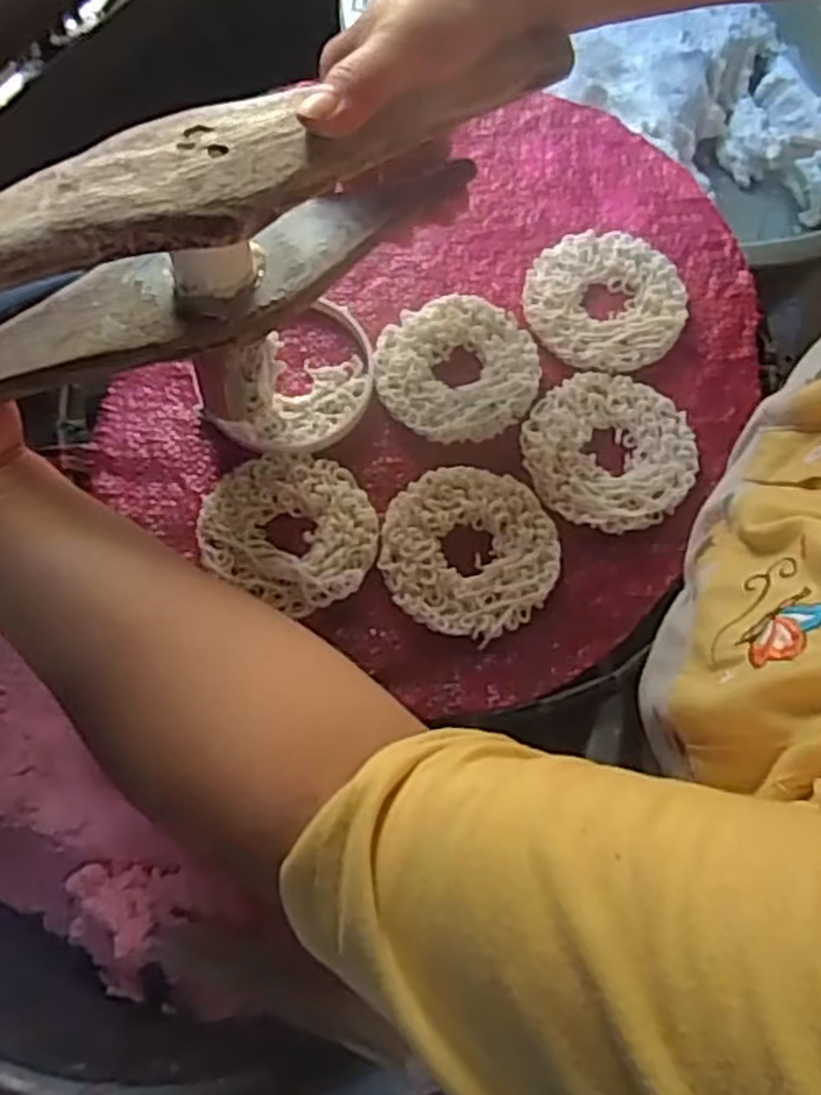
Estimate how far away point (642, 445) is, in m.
0.407
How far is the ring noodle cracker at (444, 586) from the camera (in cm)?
39.2
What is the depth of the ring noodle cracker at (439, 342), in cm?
43.0
